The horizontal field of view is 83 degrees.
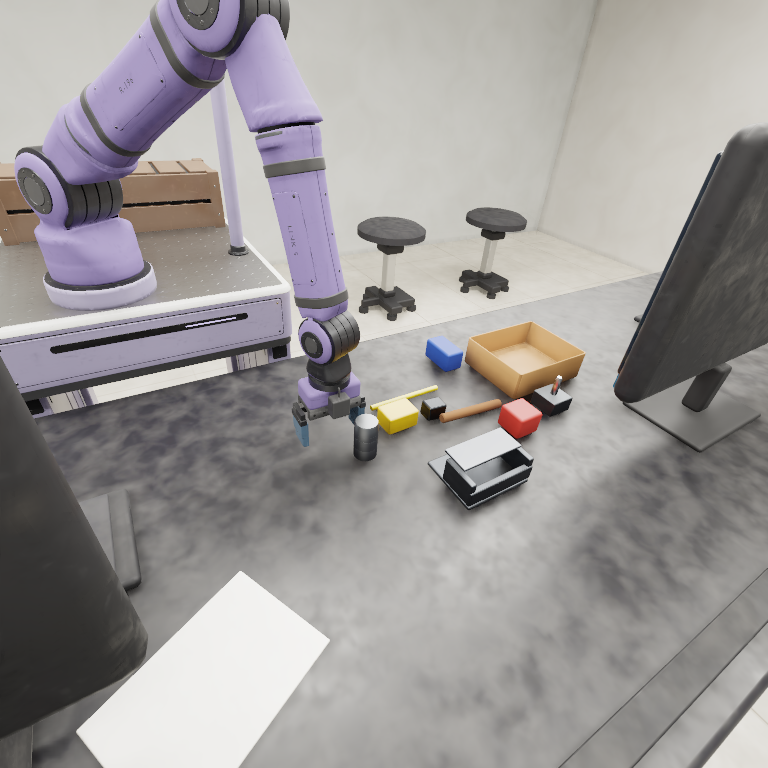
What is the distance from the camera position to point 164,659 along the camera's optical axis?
506 millimetres

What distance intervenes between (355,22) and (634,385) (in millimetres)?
3393

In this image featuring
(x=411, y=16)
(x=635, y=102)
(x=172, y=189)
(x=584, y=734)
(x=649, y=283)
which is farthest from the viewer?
(x=635, y=102)

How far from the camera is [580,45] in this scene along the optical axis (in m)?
3.97

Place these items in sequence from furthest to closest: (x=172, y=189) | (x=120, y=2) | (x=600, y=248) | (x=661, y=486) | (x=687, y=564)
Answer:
(x=600, y=248), (x=120, y=2), (x=172, y=189), (x=661, y=486), (x=687, y=564)

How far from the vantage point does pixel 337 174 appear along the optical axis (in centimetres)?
345.6

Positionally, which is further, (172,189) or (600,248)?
(600,248)

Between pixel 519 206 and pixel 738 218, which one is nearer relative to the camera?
pixel 738 218

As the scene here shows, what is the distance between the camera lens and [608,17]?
3.78 m

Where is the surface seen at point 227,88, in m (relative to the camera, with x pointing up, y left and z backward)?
(1.909, 1.011, -2.794)

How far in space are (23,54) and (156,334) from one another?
259.1cm

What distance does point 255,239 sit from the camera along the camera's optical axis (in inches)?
133.79

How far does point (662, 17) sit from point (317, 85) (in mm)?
2834

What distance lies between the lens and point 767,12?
2.93 meters

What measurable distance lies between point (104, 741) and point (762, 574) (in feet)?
2.87

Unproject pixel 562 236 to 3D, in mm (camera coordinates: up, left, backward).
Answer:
(1605, -1942, -4706)

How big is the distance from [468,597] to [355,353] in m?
0.65

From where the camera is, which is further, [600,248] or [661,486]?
[600,248]

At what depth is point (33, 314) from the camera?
2.576 ft

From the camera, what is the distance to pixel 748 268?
68.2 centimetres

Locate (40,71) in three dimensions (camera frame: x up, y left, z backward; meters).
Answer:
(1.687, 1.855, -2.335)

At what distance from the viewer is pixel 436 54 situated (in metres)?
3.35

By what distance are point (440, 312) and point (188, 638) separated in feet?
9.00
